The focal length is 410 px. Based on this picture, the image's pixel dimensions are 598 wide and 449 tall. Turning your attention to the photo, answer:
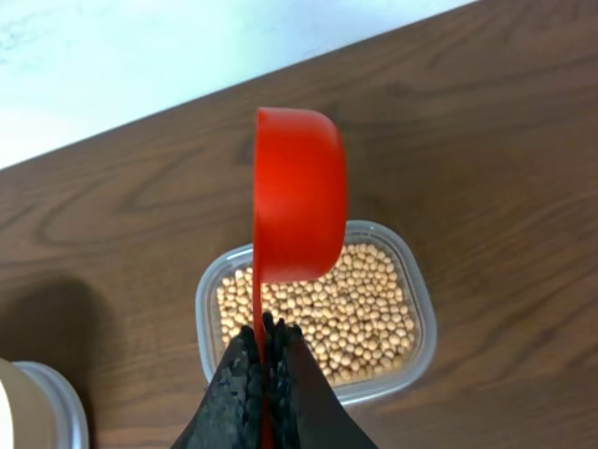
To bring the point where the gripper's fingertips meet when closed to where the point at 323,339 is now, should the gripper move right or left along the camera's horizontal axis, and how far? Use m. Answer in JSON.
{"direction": "right", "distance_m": 0.027}

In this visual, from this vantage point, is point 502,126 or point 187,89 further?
point 187,89

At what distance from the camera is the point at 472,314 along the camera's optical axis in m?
0.34

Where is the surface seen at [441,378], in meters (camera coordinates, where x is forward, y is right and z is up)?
(0.323, 0.108, -0.118)

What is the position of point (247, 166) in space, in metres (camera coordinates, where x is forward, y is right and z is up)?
(0.411, -0.054, 0.059)

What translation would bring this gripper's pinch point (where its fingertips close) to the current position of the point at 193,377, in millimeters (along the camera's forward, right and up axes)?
(250, -81, -99)

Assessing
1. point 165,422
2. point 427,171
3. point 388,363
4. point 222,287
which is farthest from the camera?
point 427,171

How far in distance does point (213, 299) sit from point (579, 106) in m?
0.37

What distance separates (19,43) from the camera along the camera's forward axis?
1.068ft

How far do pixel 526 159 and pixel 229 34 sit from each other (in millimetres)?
296

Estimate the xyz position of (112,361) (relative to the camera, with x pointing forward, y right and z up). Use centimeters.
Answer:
(35.7, -17.3, -12.7)

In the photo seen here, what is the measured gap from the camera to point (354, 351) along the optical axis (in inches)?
11.15

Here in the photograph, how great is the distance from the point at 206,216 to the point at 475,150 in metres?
0.26

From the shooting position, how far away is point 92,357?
1.185 feet

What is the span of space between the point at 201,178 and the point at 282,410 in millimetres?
370

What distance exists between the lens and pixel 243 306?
30.4cm

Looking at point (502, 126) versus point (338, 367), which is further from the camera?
point (502, 126)

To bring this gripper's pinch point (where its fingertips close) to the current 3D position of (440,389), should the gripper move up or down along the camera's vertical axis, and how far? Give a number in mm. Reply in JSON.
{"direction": "down", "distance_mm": 91}

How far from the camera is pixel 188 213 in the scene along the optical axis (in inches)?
15.78

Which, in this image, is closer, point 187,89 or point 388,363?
point 388,363

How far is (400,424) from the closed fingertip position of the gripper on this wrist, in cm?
26.4

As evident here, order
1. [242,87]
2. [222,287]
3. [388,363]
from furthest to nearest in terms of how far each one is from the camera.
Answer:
1. [242,87]
2. [222,287]
3. [388,363]

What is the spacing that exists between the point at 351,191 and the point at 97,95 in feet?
0.92

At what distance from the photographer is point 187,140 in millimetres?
433

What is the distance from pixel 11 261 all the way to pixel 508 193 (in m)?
0.50

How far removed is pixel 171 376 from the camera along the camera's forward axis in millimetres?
347

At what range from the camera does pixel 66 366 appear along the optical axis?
36.1 centimetres
